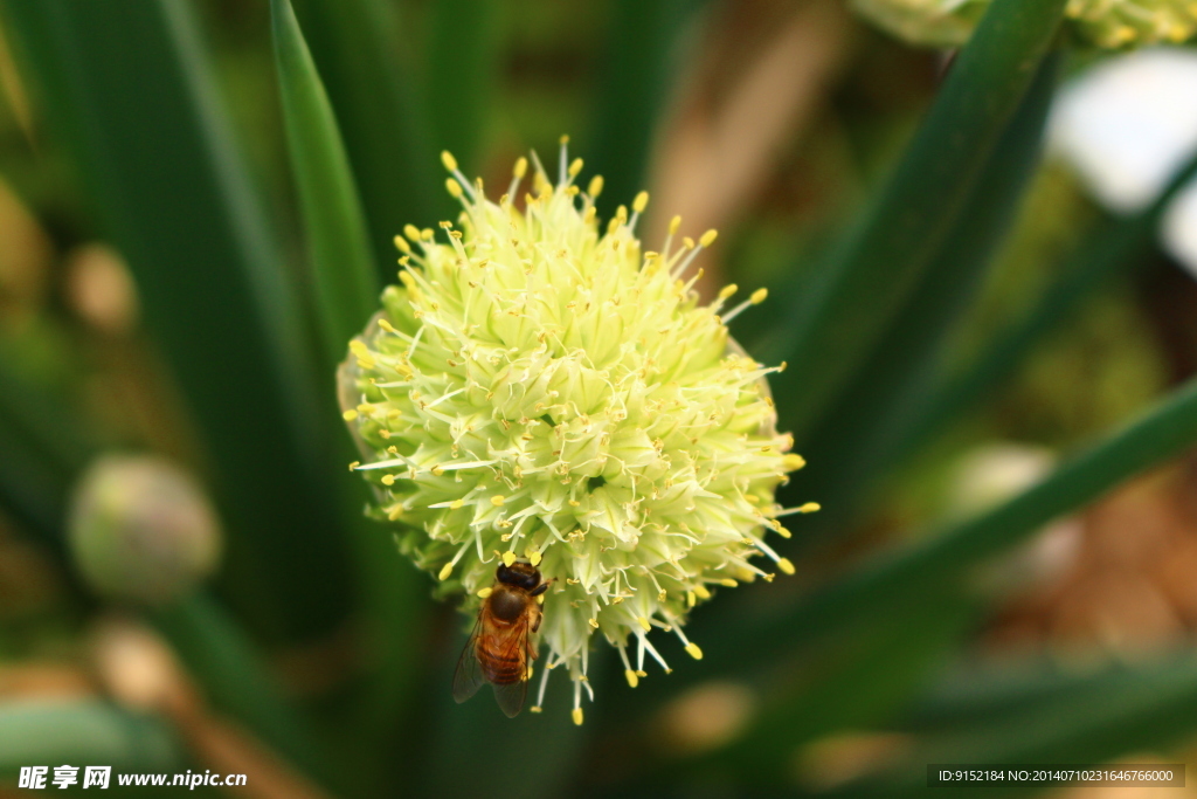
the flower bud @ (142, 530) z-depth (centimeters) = 15.6
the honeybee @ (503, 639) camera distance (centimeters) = 12.4
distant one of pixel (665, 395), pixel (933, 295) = pixel (933, 295)
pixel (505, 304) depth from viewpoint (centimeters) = 12.3
